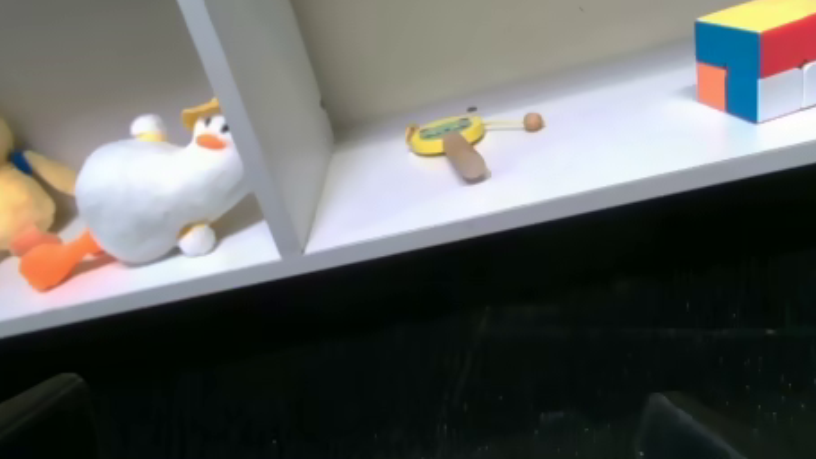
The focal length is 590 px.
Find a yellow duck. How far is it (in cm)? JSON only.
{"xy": [4, 203], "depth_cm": 42.7}
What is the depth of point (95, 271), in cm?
37.3
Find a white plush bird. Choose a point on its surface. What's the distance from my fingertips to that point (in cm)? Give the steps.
Where the fingertips would meet: pixel (375, 392), depth ≈ 9.9 cm
White plush bird: pixel (155, 189), depth ≈ 33.6 cm
Ahead = object depth − fingertip depth = 33.6 − 9.9 = 23.7 cm
Right of the fingertips ≈ -12.6 cm
Down from the fingertips ≈ -4.4 cm
Distance = √(ahead² + right² + down²) = √(23.7² + (-12.6)² + (-4.4)²) = 27.2 cm
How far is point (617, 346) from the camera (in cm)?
32.0
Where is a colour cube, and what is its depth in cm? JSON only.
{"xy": [773, 43], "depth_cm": 28.9}
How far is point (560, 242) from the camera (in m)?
0.415
